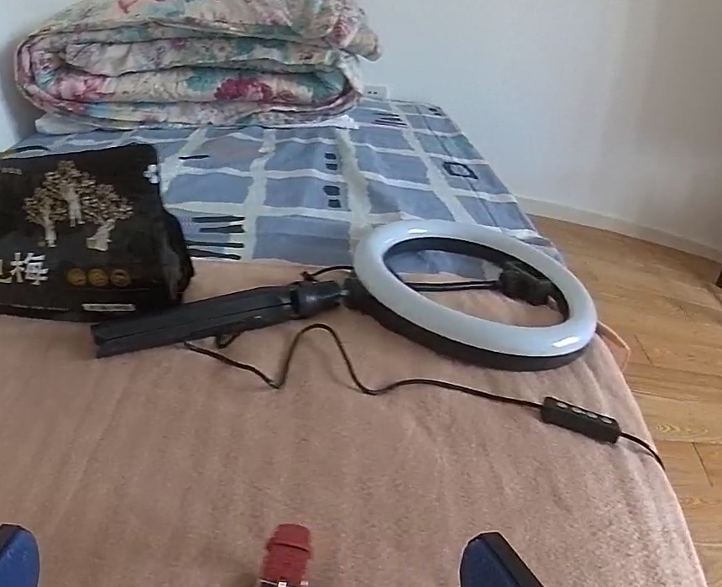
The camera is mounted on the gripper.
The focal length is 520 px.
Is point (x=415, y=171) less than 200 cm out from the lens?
Yep
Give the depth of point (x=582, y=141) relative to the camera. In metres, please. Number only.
1.534
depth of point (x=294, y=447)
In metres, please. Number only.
0.320
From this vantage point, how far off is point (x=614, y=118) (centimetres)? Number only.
148.5
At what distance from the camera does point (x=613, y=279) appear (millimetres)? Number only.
1378
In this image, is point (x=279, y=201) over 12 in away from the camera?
Yep
